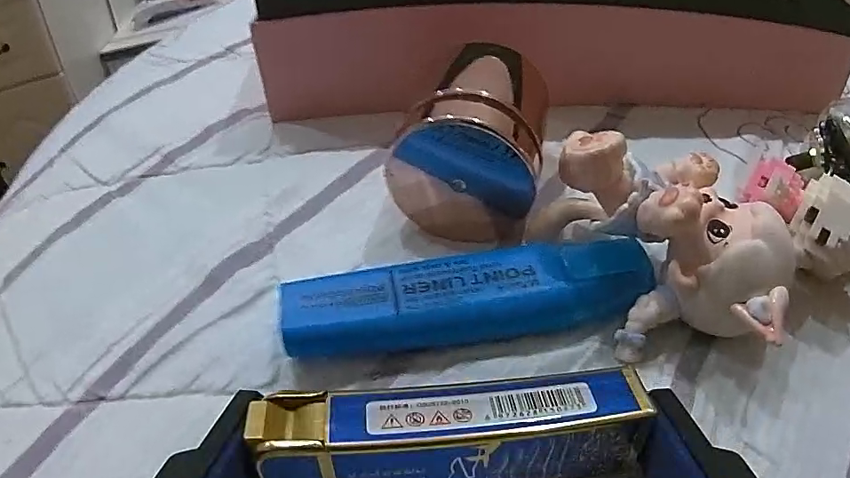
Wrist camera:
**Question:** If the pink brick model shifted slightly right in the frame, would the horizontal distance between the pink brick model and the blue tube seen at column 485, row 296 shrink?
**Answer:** no

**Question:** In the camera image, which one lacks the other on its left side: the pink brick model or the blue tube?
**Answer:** the blue tube

